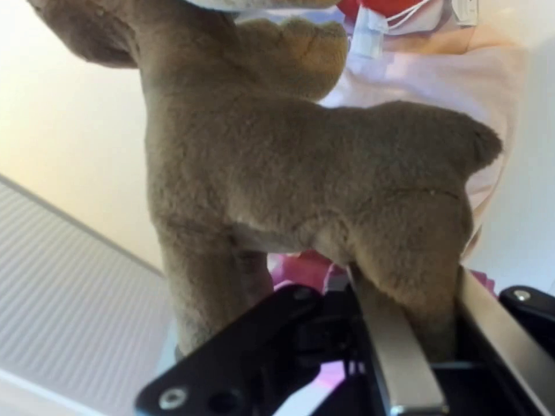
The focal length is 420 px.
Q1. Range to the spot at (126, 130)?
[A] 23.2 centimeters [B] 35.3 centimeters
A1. B

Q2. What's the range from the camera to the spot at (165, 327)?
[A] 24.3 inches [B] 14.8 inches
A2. B

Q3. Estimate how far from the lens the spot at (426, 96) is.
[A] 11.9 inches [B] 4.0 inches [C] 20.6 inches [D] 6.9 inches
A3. A

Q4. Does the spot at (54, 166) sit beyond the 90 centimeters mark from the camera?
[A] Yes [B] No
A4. B

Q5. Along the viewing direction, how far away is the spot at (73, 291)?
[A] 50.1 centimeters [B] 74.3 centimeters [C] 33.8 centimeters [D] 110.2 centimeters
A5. C

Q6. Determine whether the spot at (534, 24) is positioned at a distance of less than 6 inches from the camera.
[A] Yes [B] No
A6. B

